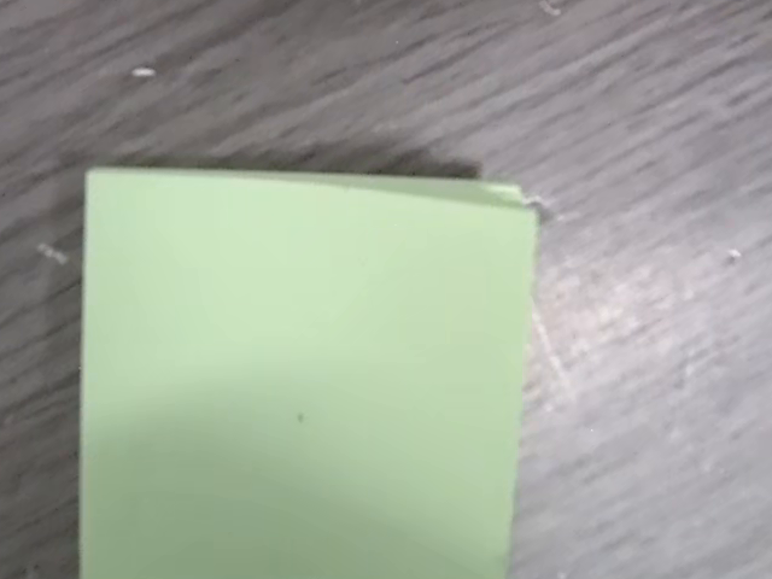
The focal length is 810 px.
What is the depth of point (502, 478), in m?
0.088
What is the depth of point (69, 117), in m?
0.099
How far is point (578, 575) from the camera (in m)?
0.109
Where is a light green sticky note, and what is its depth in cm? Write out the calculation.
Position in the image: (304, 316)
Endpoints: (81, 534), (507, 544)
Size in the image = sqrt((507 - 81)**2 + (544 - 534)**2) = 426 px
Physical size ~ 4.6 cm
Depth = focal length * physical size / size in the image = 810 * 4.6 / 426 = 8.7 cm
